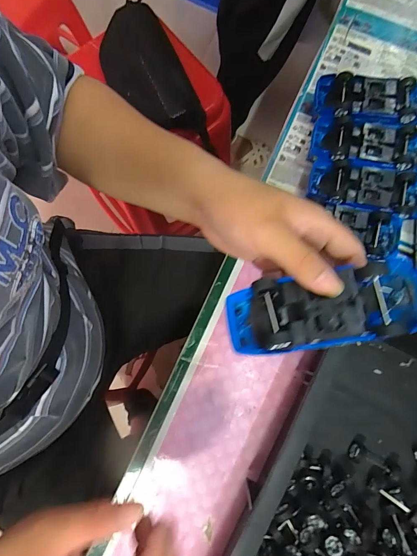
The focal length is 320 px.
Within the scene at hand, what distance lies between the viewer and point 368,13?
1.578 ft

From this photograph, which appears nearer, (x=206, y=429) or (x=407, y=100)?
(x=206, y=429)

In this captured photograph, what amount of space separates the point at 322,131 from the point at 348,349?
27.4 centimetres

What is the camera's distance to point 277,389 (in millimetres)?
373

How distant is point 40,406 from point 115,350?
22.0cm

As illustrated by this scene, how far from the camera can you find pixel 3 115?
254 millimetres

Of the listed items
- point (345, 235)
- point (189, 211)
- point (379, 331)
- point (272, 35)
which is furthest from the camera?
point (272, 35)

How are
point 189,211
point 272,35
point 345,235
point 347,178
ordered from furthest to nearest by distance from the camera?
point 272,35
point 347,178
point 189,211
point 345,235

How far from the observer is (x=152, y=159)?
0.29 metres

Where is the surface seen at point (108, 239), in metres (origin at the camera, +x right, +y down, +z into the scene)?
(-0.167, -0.063, 0.543)

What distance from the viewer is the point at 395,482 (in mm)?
342

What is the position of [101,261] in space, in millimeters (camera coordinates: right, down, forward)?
(-170, -25, 510)

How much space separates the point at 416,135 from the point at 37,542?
0.53 metres

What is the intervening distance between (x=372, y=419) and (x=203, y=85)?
67.0 centimetres

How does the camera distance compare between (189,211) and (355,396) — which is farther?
(355,396)

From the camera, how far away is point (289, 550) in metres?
0.30

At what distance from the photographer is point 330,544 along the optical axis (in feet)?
1.00

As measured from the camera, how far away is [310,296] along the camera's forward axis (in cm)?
22.9

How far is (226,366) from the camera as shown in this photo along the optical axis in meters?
0.38

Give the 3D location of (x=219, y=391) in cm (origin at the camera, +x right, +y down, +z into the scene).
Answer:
(1.2, 13.2, 37.1)

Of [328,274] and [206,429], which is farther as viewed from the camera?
[206,429]

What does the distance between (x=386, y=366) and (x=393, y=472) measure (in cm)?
11.2

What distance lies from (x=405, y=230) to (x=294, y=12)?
57.7cm
